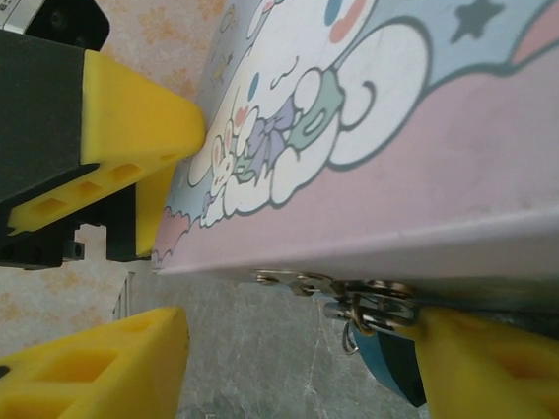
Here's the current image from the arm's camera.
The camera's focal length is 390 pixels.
How far left or right of the fingertips is the metal clasp seen at 361,301, in cm?
right 1.2

sideways and vertical correction to aim the gripper at the tin seen at 454,143, in cm?
right 1.4, then up 5.9

depth from camera for the tin seen at 454,143
Measure in cm. Just the number.
3.7

